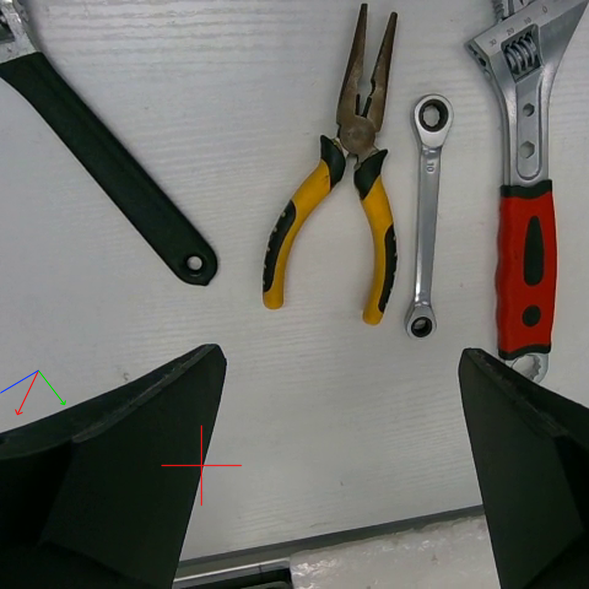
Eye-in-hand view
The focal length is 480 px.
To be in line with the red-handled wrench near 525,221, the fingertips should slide 9.8 cm right.
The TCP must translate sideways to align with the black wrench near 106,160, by 11.8 cm left.
